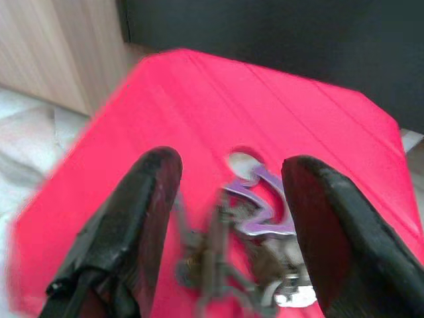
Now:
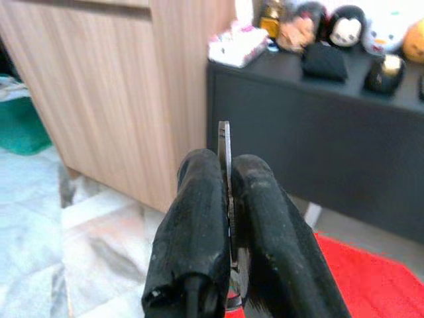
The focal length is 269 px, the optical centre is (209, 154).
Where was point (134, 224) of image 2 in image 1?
[41, 129]
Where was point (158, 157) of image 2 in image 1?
[36, 10]
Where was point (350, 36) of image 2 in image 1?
out of view
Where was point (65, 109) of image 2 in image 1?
out of view
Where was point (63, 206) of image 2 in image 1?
out of view
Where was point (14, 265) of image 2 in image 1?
out of view
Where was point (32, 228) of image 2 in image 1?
out of view
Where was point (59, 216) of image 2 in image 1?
out of view
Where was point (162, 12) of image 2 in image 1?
out of view
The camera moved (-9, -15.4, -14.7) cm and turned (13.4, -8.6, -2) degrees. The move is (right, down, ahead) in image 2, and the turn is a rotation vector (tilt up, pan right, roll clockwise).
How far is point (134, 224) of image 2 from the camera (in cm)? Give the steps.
Match in image 1: (41, 129)
Lens distortion: small
Without the rotation = (41, 129) rotated by (-13.4, 8.6, 2) degrees = (92, 187)
Parallax in x = 92 - 134 = -42 px
Pixels from centre = 92 - 209 = -117 px
Depth = (focal length × move right - pixels from centre × move ahead) / parallax = (269 × (-9) - (-117) × (-14.7)) / (-42) = (-2421 - 1719.9) / (-42) = -4140.9 / (-42) = 98.6 cm
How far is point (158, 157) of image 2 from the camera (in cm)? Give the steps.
Match in image 1: (36, 10)
Lens distortion: small
Without the rotation = (36, 10) rotated by (-13.4, 8.6, 2) degrees = (103, 86)
Parallax in y = 86 - 157 = -71 px
Pixels from centre = 86 - 154 = -68 px
Depth = (focal length × move down - pixels from centre × move ahead) / parallax = (269 × (-15.4) - (-68) × (-14.7)) / (-71) = (-4142.6 - 999.6) / (-71) = -5142.2 / (-71) = 72.4 cm
